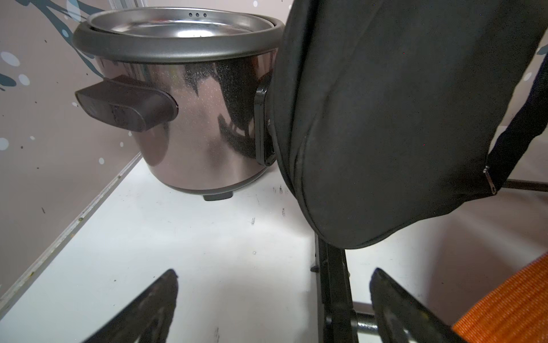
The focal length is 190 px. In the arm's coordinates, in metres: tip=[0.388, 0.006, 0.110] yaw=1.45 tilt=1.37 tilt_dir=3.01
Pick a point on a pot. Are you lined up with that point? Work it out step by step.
Pot: at (187, 62)
Going straight down, the gripper lands at: (270, 336)
Gap right in the picture ≈ -0.063 m
Gap up in the picture ≈ 0.110 m
Picture right, in the arm's axes = (cos(yaw), sin(yaw)) = (cos(1.45), sin(1.45)) = (0.121, 0.993)
Picture up, in the arm's axes = (-sin(yaw), cos(yaw)) = (-0.993, 0.121)
Move = gap right * picture right + gap up * picture up = -0.063 * (0.121, 0.993) + 0.110 * (-0.993, 0.121) = (-0.117, -0.049) m
Goal = tip + move = (0.388, 0.006) + (-0.117, -0.049) = (0.271, -0.043) m
Distance to move = sqrt((-0.117)^2 + (-0.049)^2) = 0.127 m
Lined up (within 0.02 m)? 0.127 >= 0.02, so no
